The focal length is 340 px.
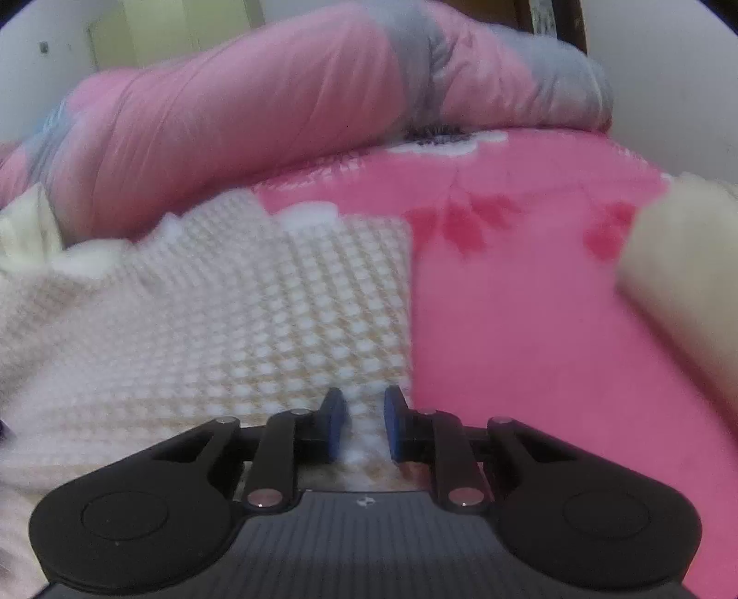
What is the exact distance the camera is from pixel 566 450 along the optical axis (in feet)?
0.215

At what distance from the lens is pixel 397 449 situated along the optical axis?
0.090 m

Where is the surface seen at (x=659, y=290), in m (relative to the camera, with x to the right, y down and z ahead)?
(0.167, -0.015, 0.142)

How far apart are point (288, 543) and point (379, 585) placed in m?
0.016

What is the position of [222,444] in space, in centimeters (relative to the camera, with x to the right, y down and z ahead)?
(-3.4, 3.0, 7.2)

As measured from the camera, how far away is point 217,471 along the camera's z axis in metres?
0.065

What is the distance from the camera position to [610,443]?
0.407 feet

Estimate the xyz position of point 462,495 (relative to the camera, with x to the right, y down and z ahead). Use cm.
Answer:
(1.8, 3.3, 5.6)

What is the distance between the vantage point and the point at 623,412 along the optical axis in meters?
0.133

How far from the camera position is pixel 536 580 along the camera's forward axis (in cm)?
3.3

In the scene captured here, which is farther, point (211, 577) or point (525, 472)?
point (525, 472)

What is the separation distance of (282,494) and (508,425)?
0.059m

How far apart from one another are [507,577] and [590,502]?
0.078 feet

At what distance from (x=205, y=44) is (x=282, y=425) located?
2.030 m

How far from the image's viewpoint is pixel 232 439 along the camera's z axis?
3.05 inches

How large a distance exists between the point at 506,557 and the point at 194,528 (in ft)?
0.161

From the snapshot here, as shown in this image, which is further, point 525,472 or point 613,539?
point 525,472

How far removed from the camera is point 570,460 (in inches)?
2.47

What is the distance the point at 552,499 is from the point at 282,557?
0.155ft

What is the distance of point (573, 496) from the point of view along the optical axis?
4.8cm
